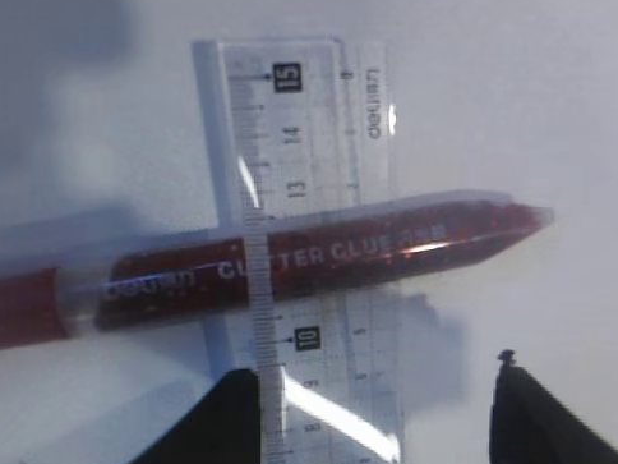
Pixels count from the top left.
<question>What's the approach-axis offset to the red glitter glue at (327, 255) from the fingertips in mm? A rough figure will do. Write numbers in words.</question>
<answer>Eleven millimetres</answer>
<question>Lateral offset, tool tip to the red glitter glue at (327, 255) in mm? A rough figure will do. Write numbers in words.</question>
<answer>Left ten millimetres</answer>
